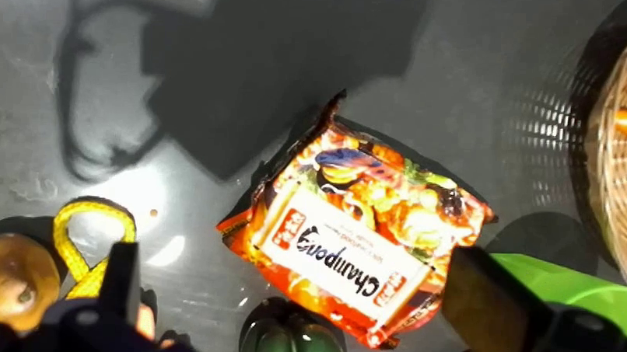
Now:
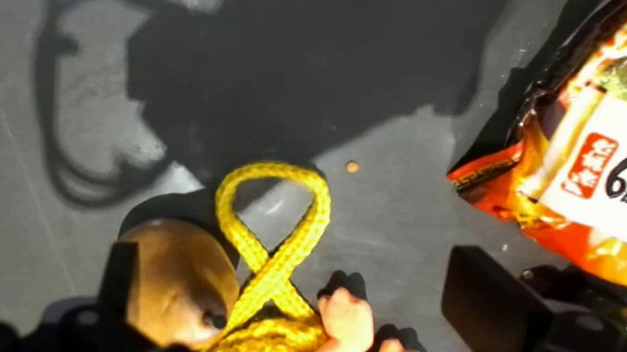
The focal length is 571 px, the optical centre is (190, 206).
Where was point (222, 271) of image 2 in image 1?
[46, 274]
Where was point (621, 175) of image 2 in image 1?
[306, 237]
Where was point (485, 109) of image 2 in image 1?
[242, 186]
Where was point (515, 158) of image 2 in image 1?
[248, 218]
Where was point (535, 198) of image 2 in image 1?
[257, 246]
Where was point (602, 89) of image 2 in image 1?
[298, 182]
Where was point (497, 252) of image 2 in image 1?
[247, 285]
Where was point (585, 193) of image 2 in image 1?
[284, 246]
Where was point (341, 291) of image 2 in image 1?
hidden
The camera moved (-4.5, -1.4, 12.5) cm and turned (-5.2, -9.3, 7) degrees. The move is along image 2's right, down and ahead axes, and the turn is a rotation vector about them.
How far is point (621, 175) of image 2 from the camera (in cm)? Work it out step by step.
Match in image 1: (306, 237)
Lens distortion: small
With the camera's turn undone = (306, 237) rotated by (5.2, 9.3, -7) degrees = (406, 164)
Disparity in x = 406 - 621 = -215 px
Pixels from centre = 406 - 190 = 216 px
Depth = (focal length · move right - pixels from centre · move ahead) / disparity = (571 · (-4.5) - 216 · 12.5) / (-215) = (-2569.5 - 2700) / (-215) = -5269.5 / (-215) = 24.5 cm
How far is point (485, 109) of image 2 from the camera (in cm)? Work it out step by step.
Match in image 1: (242, 186)
Lens distortion: small
With the camera's turn undone = (242, 186) rotated by (5.2, 9.3, -7) degrees = (332, 120)
Disparity in x = 332 - 485 = -153 px
Pixels from centre = 332 - 190 = 142 px
Depth = (focal length · move right - pixels from centre · move ahead) / disparity = (571 · (-4.5) - 142 · 12.5) / (-153) = (-2569.5 - 1775) / (-153) = -4344.5 / (-153) = 28.4 cm
